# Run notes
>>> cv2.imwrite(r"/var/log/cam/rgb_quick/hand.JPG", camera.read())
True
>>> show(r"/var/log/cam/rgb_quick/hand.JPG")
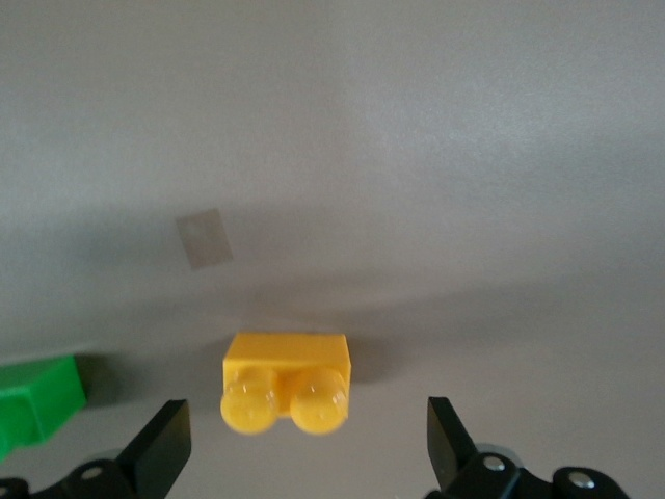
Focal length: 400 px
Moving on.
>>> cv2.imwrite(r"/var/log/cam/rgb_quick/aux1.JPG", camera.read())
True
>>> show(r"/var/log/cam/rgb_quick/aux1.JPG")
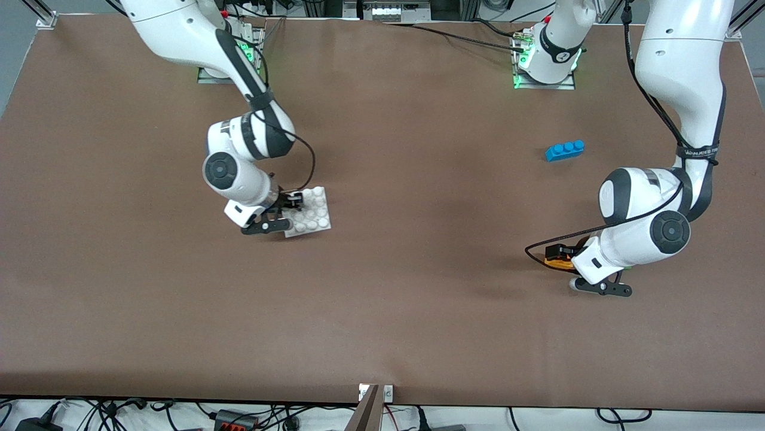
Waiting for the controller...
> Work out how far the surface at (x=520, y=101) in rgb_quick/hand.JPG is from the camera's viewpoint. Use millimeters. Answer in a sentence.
The surface at (x=520, y=101) in rgb_quick/hand.JPG sits about 219 mm away.
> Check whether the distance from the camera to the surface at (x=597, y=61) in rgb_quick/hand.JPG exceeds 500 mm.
no
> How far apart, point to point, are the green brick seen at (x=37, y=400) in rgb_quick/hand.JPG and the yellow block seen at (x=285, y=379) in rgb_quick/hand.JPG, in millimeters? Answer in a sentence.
My estimate is 121 mm.
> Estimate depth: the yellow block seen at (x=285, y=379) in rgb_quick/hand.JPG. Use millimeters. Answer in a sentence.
The yellow block seen at (x=285, y=379) in rgb_quick/hand.JPG sits about 201 mm away.
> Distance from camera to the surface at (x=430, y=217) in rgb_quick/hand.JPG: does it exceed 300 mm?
no
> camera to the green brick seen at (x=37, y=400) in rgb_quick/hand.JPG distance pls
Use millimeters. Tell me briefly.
Approximately 196 mm.
